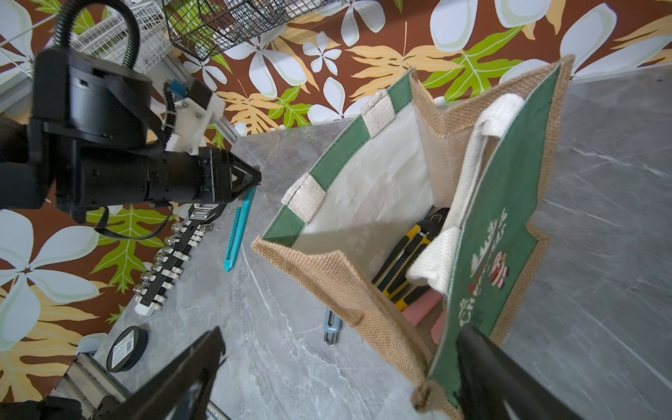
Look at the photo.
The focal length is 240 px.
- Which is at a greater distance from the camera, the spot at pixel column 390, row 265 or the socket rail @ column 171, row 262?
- The socket rail @ column 171, row 262.
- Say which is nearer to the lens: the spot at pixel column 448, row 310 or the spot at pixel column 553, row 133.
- The spot at pixel column 448, row 310.
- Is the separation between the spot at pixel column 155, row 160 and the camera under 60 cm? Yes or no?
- Yes.
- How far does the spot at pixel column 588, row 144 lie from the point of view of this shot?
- 37.0 cm.
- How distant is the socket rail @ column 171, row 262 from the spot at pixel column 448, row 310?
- 68.8 cm.
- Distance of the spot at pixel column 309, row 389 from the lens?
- 34.0 cm.
